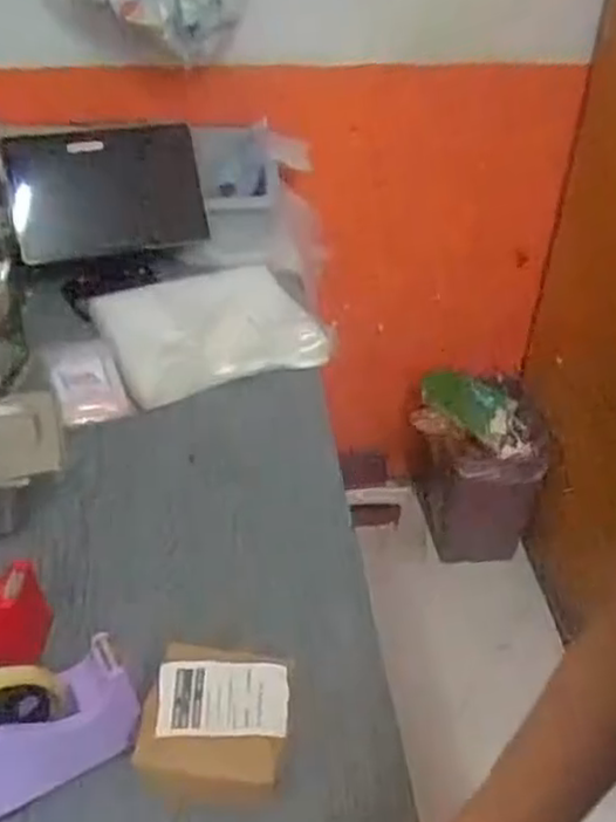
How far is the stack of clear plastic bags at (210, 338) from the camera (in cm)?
105.2
